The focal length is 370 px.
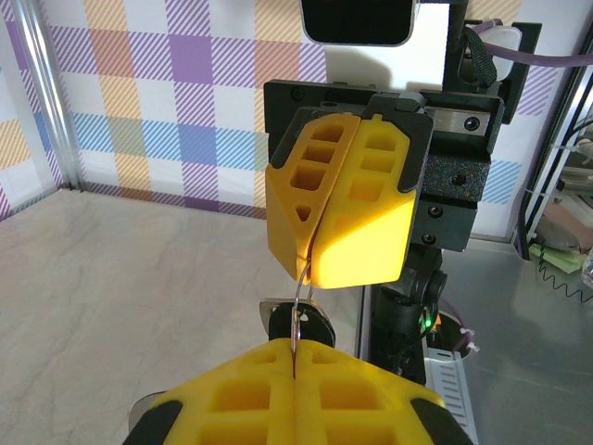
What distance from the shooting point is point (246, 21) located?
2.197 ft

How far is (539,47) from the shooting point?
583mm

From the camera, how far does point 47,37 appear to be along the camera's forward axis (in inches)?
29.69

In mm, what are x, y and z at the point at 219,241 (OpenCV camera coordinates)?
(-137, 34, 694)

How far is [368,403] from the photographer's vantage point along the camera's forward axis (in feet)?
0.235

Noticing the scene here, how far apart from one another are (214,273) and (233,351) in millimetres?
167

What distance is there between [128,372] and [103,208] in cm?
45.9

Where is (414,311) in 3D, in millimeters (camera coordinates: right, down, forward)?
(154, 110, 452)

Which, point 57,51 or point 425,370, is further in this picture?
point 57,51

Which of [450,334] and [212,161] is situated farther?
[212,161]

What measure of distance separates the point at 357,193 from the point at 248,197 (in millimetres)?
745

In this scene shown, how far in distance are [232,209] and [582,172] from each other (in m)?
1.002

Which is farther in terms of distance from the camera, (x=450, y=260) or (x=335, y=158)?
(x=450, y=260)

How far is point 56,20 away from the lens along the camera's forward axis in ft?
2.438

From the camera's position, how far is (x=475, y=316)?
550 millimetres

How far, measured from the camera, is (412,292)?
423mm

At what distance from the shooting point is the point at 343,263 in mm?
106
